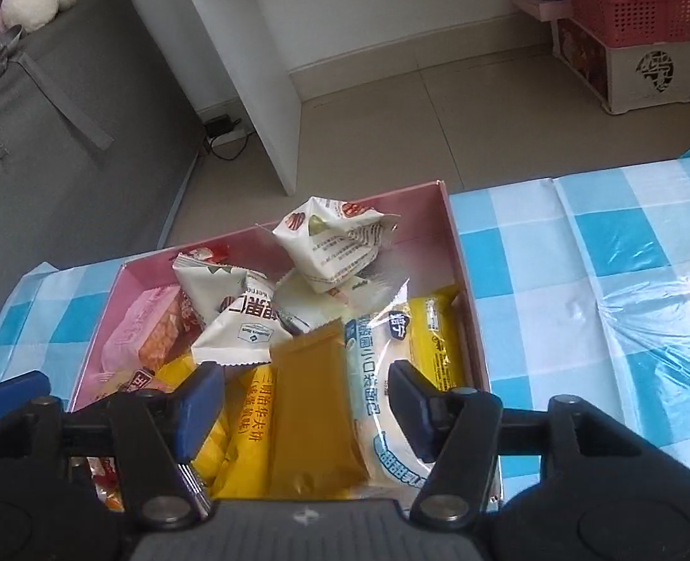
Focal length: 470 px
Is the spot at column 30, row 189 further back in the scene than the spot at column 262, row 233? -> Yes
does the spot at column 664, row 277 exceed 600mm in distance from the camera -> No
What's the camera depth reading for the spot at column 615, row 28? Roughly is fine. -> The camera is 675mm from the spot at column 615, row 28.
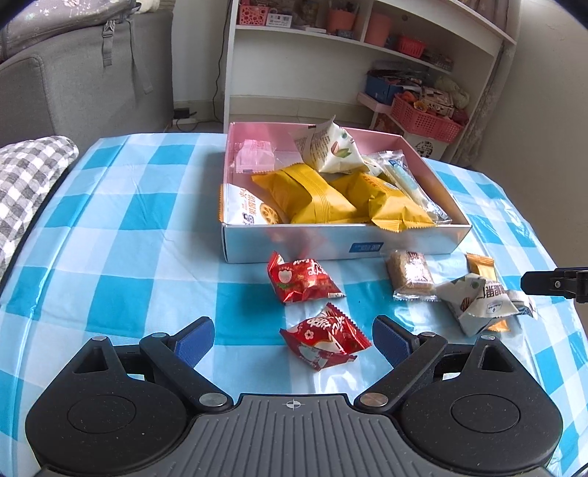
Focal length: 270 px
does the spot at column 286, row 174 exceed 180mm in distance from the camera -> Yes
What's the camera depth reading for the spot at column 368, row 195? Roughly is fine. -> The camera is 249mm from the spot at column 368, row 195.
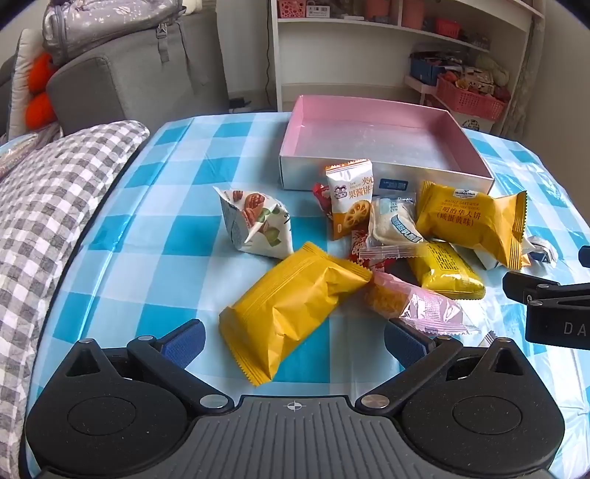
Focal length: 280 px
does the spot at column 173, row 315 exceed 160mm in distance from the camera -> Yes
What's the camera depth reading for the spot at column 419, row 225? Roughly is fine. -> The camera is 228mm from the spot at column 419, row 225.
